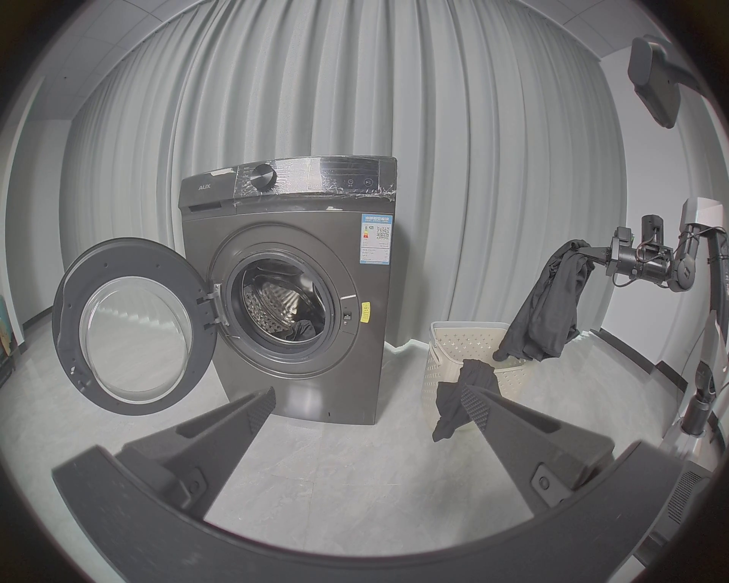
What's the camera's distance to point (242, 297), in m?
roughly 0.564m

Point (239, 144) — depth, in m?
roughly 0.792m

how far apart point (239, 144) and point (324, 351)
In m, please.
roughly 1.142m

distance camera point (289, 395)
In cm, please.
roughly 59.7cm

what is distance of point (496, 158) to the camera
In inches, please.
roughly 30.6in

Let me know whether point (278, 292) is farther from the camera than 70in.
no

